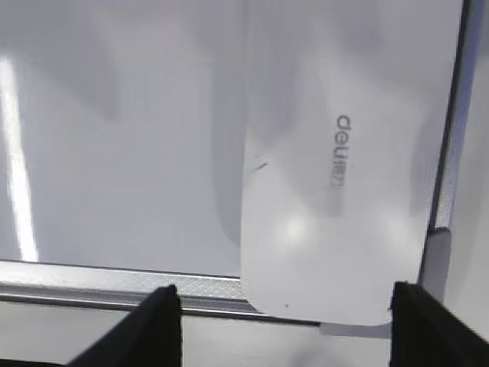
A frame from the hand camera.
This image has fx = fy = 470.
my fingertips and the eraser seen at (x=334, y=183), less than 30 millimeters apart? Answer in JSON.
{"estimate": false}
Find the left/right offset of the blackboard seen at (x=110, y=144) relative to the tips of the gripper. Report lengths in mm. Answer in JSON. Count right as positive.
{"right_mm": -68}
Homework: in the wrist camera image, how far above or below the gripper axis is the blackboard seen at (x=110, y=144) (mm)? Answer in JSON. Count down as positive.
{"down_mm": -19}
How far is the blackboard seen at (x=110, y=144) beyond where the jaws currently end, along the gripper axis (mm)? Answer in JSON.
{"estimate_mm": 90}
